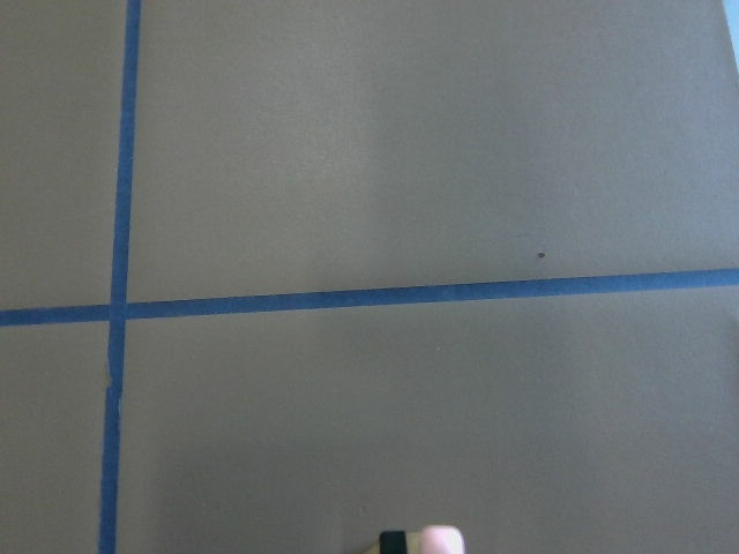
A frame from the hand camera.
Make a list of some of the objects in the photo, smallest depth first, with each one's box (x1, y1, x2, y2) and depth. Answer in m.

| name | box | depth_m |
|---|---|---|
| blue tape | [128, 269, 739, 320] | 0.318 |
| blue tape | [98, 0, 141, 554] | 0.326 |
| blue tape | [0, 305, 110, 327] | 0.327 |

